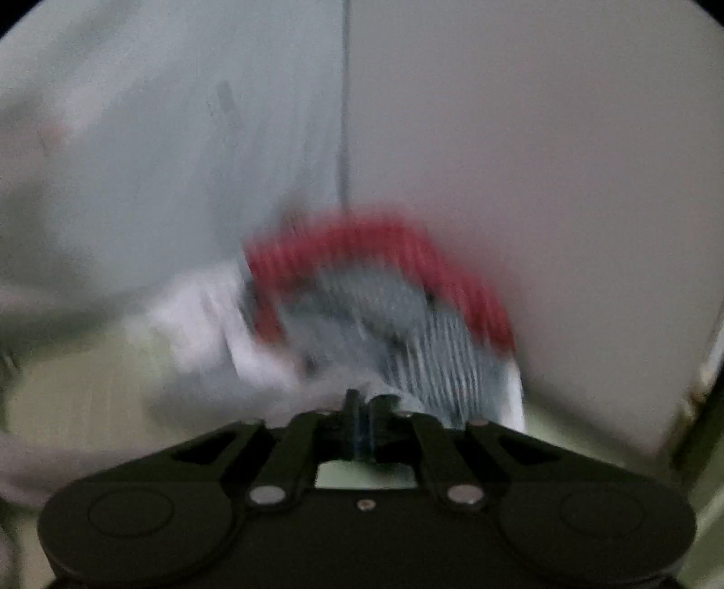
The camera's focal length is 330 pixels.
(1) How far does pixel x=416, y=33 lie from the point of view of this shot?
Solution: 15.1 inches.
(2) Find the depth of pixel x=230, y=234.
Solution: 24.0 inches.
(3) Tell me which of pixel x=610, y=328 and pixel x=204, y=141 sits nearer to the lens.
Solution: Pixel x=610, y=328.
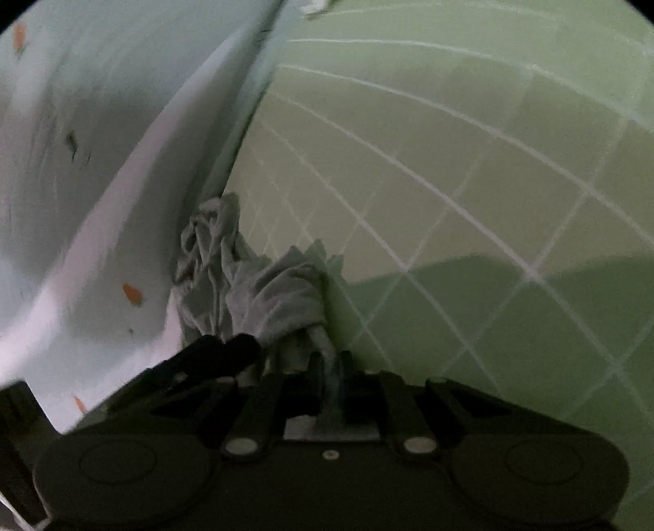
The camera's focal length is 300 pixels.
(4) How far does pixel x=126, y=112 lie from the point of view of this shot?
Solution: 10.8 inches.
(5) Find the depth of pixel x=526, y=272.
Solution: 3.7 inches.
(6) Tell me which of pixel x=168, y=330 and pixel x=463, y=136 sits nearer to the lens.
Solution: Pixel x=463, y=136.
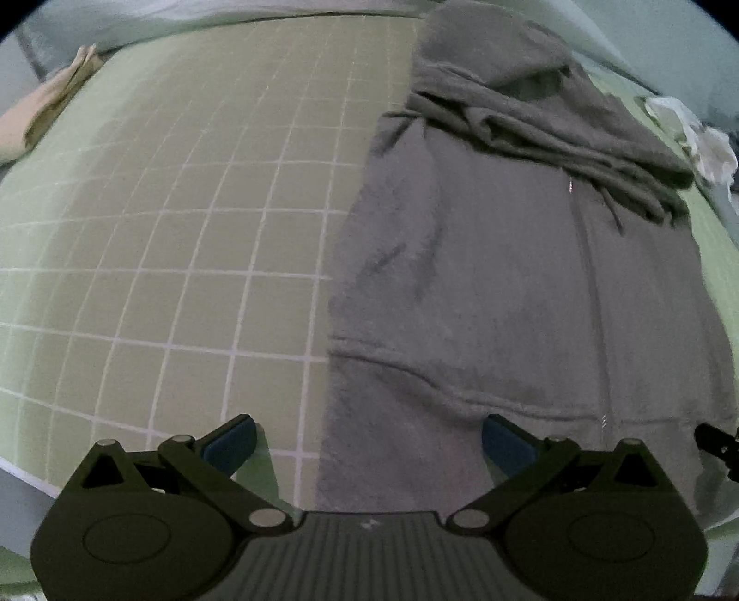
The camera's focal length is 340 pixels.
(7) How far does pixel x=451, y=99 lie from the point of view of this shot?
Solution: 9.1 inches.
(8) Find the depth of pixel x=352, y=466.
Solution: 5.6 inches.
(9) Tell me which of pixel x=469, y=225 and pixel x=199, y=406 sits nearer to the lens.
Solution: Pixel x=199, y=406.
